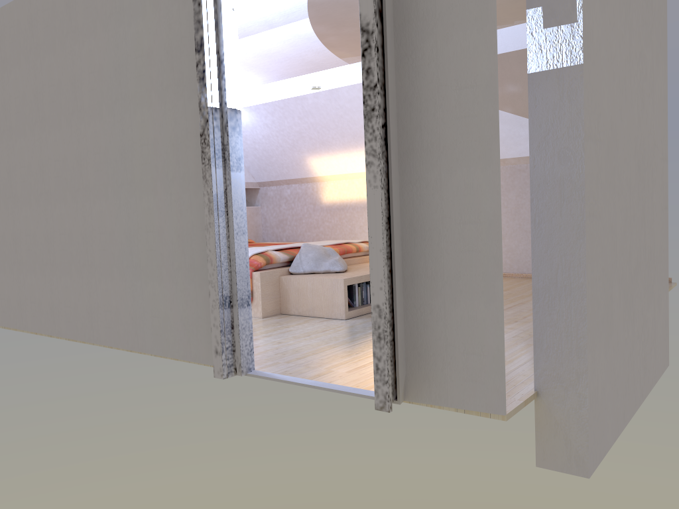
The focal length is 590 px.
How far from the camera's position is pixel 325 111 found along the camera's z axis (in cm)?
700

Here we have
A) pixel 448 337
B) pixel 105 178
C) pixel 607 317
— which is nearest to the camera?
pixel 448 337

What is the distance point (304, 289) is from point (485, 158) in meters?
2.60

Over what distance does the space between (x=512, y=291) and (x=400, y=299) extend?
10.9 ft

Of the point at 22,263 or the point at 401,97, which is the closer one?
the point at 401,97

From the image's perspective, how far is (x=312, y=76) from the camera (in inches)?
262

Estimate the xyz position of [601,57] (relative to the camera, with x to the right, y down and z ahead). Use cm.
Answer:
(110, -83, 247)

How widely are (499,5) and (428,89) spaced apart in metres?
2.91

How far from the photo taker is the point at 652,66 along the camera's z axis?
3408 millimetres

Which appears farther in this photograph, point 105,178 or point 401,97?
point 105,178

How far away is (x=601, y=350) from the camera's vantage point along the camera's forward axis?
2.51 meters

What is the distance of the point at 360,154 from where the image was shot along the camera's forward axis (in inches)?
287

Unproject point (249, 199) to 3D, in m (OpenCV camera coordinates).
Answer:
(-1.36, -0.84, 8.91)

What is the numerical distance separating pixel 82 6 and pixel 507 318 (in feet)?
11.3

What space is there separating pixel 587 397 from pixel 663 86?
2.36m

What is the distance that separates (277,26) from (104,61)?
6.01ft

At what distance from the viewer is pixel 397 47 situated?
234 centimetres

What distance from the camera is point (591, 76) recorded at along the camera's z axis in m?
2.35

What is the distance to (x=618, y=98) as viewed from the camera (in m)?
2.73

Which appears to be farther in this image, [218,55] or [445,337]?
[218,55]

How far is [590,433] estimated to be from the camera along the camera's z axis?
7.78 feet

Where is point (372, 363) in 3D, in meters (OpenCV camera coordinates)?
(0.17, 0.56, 3.03)

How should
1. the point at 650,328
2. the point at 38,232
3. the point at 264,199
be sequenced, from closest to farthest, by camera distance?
the point at 650,328 < the point at 38,232 < the point at 264,199
